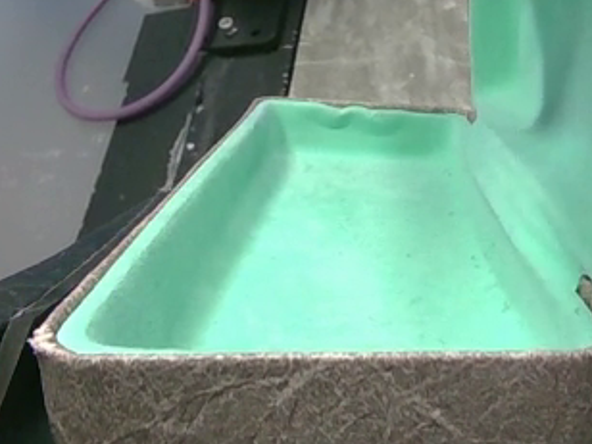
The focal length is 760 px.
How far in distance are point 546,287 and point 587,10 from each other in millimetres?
40

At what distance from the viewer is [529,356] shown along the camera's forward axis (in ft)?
0.26

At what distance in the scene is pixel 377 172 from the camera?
200 millimetres

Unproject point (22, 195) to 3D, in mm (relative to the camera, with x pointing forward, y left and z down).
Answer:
(517, 178, -19)

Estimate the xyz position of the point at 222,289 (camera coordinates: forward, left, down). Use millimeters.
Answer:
(130, 12, 11)

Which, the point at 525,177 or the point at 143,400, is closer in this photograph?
the point at 143,400

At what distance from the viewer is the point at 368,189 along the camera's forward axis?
18.5cm

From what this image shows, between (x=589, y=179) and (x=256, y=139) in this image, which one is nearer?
(x=589, y=179)

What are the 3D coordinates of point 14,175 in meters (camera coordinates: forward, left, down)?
(0.528, 0.188, -0.033)

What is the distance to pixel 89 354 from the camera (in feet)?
0.28

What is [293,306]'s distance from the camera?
0.12m

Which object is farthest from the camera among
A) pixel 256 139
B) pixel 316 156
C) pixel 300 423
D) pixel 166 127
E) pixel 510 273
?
pixel 166 127

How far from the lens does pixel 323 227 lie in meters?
0.16

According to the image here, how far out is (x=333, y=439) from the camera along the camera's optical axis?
0.276 ft

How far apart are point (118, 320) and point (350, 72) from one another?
0.40 metres

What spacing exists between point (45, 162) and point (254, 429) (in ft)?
1.55

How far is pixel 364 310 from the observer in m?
0.12

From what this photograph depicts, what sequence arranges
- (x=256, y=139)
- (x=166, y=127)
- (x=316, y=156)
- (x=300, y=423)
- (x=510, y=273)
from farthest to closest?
(x=166, y=127) → (x=316, y=156) → (x=256, y=139) → (x=510, y=273) → (x=300, y=423)

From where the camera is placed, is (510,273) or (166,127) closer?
(510,273)

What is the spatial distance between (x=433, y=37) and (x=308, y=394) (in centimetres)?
41.9

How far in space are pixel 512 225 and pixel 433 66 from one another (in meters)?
0.34

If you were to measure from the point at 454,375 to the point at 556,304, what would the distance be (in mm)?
29

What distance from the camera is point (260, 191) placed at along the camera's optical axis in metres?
0.17
